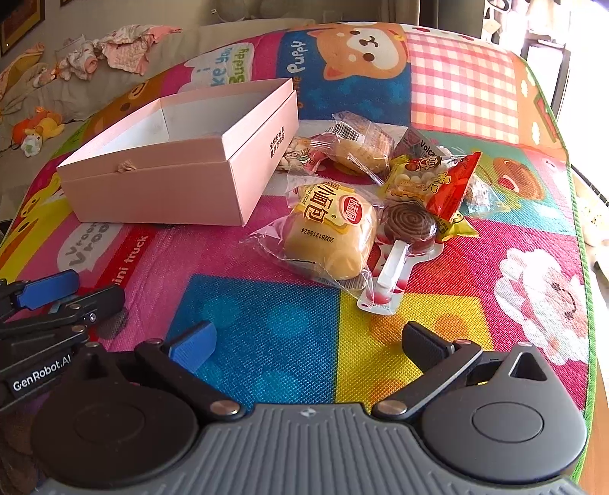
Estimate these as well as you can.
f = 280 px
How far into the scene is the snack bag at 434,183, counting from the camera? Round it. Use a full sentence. The image puts the snack bag at 434,183 at a depth of 0.20 m.
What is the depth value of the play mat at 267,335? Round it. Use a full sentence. The distance from the camera to the play mat at 267,335 is 0.15 m.
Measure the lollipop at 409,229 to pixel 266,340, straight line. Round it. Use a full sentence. The Euclidean distance from the lollipop at 409,229 to pixel 266,340 measures 0.13 m.
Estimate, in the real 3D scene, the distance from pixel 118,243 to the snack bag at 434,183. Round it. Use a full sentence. The snack bag at 434,183 lies at a distance from pixel 118,243 of about 0.26 m.
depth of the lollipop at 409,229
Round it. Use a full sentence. The depth of the lollipop at 409,229 is 0.20 m.
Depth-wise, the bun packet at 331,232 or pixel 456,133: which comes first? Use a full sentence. Between pixel 456,133 and the bun packet at 331,232, the nearer to the camera turns out to be the bun packet at 331,232.
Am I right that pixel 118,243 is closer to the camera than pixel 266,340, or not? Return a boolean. False
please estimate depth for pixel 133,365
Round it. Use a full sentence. Measured from the camera, pixel 133,365 is 0.08 m away.
